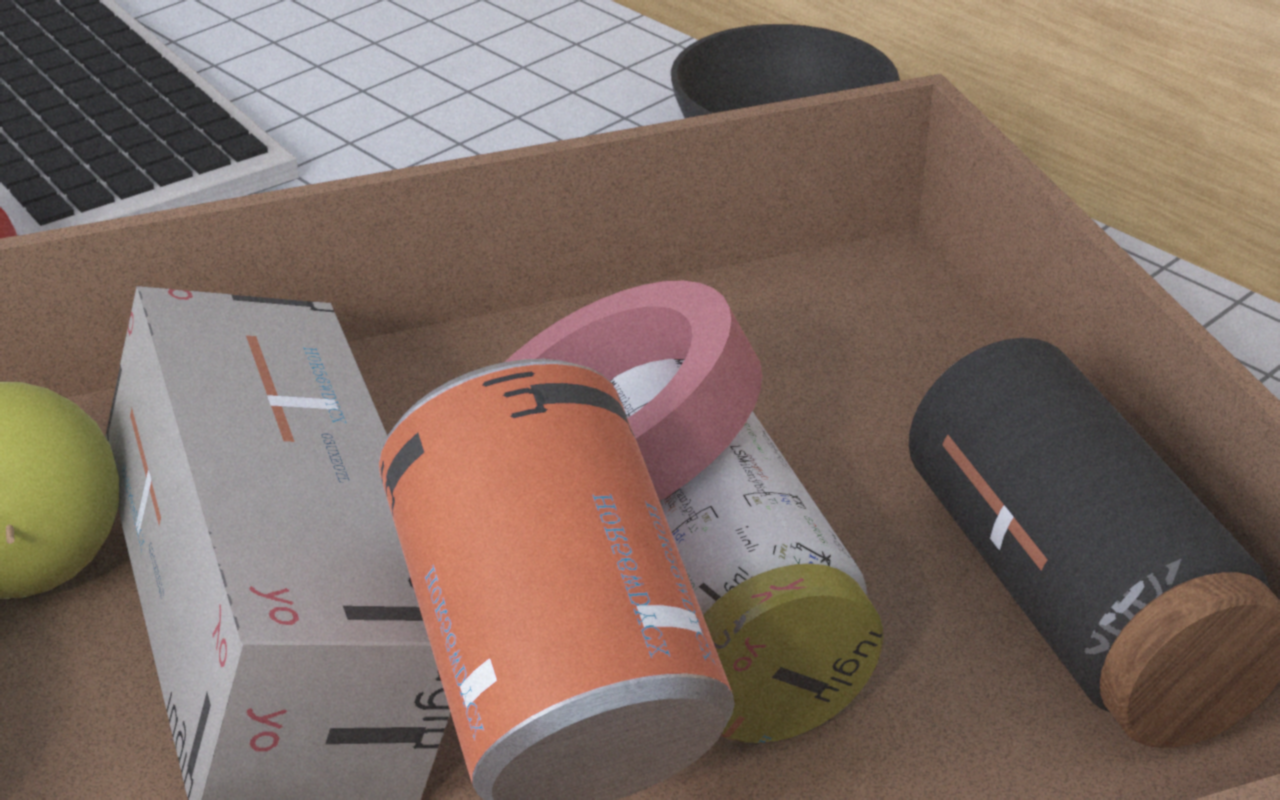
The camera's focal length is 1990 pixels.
> Give the depth of pixel column 125, row 726 relative to the camera. Report lengths in m.
0.645 meters
> Camera distance of pixel column 28, row 371? Report lengths in m.
0.775 meters
> What's the camera's distance to the can at pixel column 551, row 586? Report lengths in m.
0.521 meters
> I need to know which is nearer the camera, the jar at pixel column 1099, row 543 or pixel column 1075, row 1.
the jar at pixel column 1099, row 543
